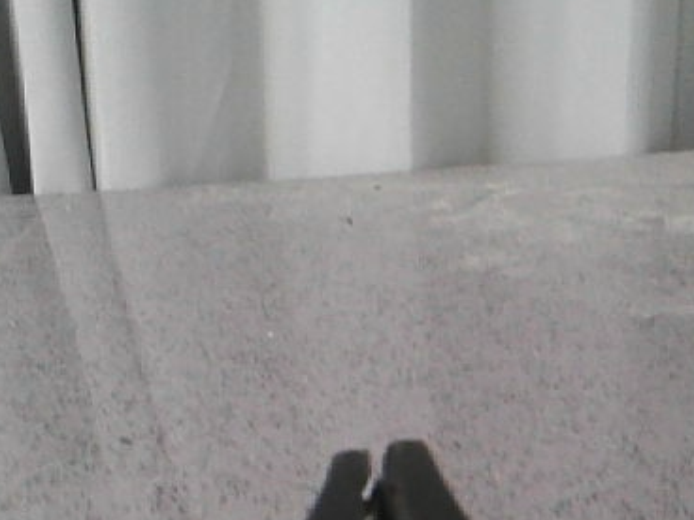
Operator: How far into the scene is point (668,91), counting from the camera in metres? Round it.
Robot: 0.68 m.
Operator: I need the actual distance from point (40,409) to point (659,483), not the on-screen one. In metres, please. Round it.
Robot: 0.23 m.
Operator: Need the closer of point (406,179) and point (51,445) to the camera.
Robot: Point (51,445).
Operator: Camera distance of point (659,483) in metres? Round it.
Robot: 0.29 m.
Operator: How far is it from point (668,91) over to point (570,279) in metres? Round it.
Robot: 0.29 m.
